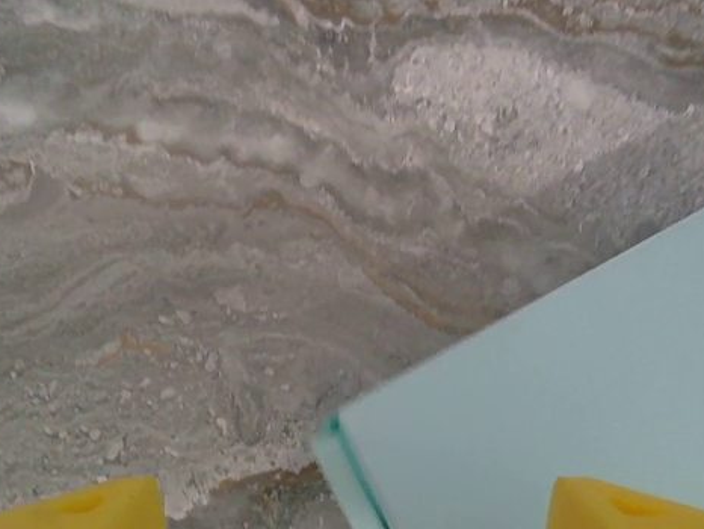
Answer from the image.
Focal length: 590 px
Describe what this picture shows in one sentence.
A pale blue, flat-topped object with a darker teal line near one edge sits on a grey-brown marbled surface, with two yellow gripper fingers at the bottom of the view.

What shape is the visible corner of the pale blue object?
Roughly a right angle

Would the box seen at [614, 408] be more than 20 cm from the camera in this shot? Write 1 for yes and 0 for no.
0

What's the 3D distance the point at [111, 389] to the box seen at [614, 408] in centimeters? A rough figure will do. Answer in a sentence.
distance from the point at [111, 389] to the box seen at [614, 408] is roughly 14 cm

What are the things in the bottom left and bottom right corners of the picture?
Yellow gripper fingertips

